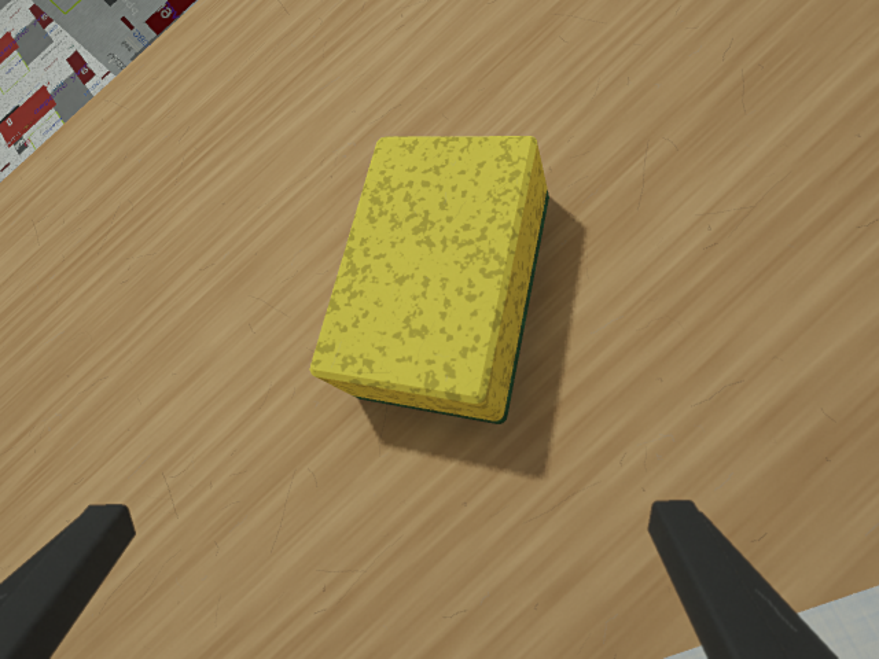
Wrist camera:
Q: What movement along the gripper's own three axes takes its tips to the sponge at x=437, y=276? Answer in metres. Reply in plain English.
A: To get to the sponge at x=437, y=276: 0.007 m to the right, 0.008 m up and 0.112 m forward.
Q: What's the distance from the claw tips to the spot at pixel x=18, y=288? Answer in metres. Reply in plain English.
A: 0.332 m away.
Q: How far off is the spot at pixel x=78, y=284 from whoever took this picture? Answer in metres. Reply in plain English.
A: Estimated at 0.310 m.
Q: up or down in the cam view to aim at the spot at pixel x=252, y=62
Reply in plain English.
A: Up, toward the spot at pixel x=252, y=62.
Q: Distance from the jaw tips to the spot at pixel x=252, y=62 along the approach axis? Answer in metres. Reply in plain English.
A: That'd be 0.288 m.
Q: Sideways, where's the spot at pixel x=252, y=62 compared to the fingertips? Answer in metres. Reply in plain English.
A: Should be 0.104 m to the left.
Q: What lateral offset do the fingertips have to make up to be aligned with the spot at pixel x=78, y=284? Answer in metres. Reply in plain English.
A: Around 0.193 m to the left.
